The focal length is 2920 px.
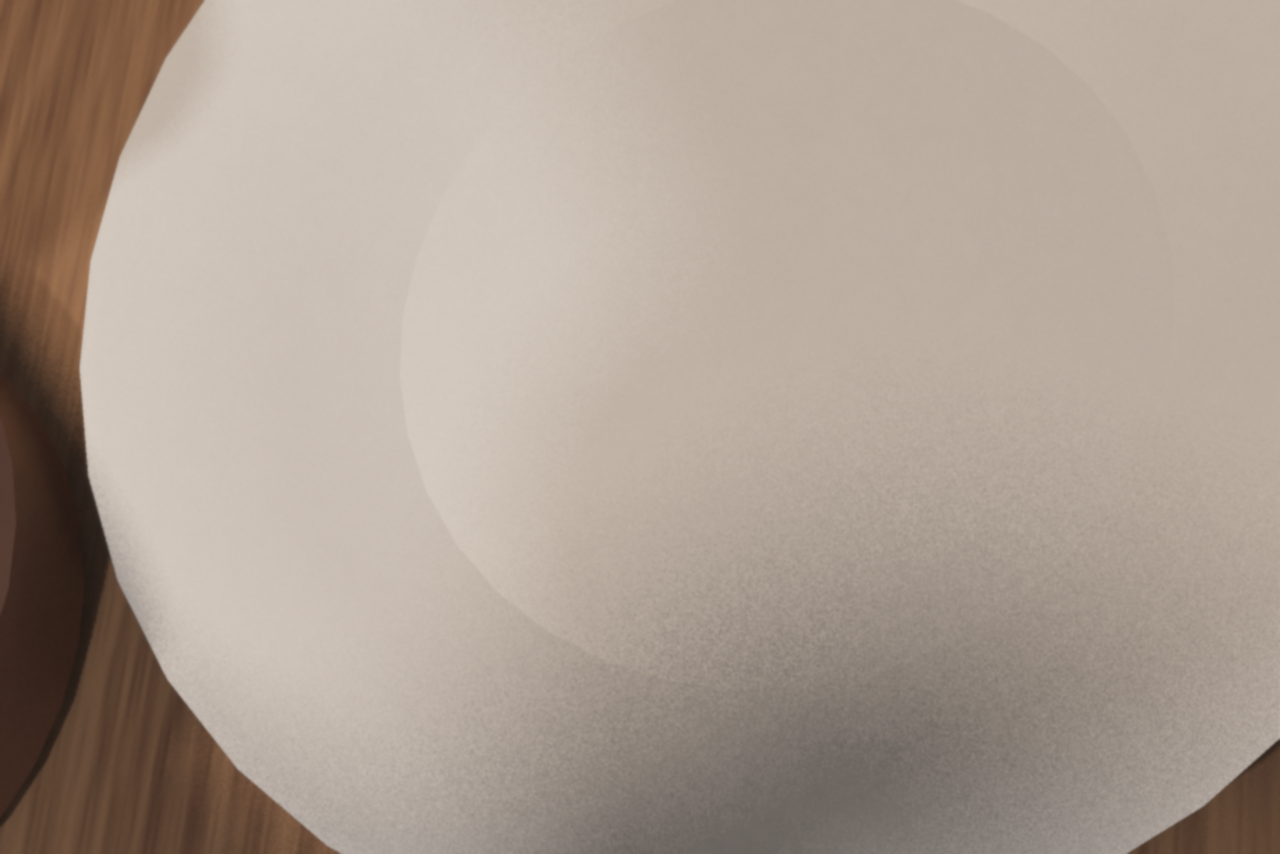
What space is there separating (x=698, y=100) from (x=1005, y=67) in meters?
0.051

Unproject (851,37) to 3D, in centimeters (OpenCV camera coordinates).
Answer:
(3.5, -6.4, 47.9)

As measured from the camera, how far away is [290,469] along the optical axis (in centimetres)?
46.3

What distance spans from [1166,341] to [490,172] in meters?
0.116

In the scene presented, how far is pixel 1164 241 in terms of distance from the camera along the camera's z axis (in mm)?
453

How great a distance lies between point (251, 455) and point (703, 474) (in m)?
0.072

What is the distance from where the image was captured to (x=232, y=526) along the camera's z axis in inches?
17.90

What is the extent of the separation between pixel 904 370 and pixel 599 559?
0.056 m

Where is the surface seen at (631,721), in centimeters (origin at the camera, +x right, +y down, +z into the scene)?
(-0.1, 4.4, 43.8)

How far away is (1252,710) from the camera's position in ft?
1.315

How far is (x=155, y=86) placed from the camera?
481 millimetres

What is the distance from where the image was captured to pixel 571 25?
1.609 ft

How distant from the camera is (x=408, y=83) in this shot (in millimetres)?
489

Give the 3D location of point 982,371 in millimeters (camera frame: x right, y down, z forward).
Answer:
(53, -9, 451)

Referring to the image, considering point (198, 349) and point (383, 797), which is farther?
point (198, 349)

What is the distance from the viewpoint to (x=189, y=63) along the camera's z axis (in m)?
0.482

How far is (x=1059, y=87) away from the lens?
467 millimetres

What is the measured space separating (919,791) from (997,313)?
0.080 m

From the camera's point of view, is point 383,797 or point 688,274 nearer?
point 383,797

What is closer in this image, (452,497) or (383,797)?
(383,797)

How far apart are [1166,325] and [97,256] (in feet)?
0.558
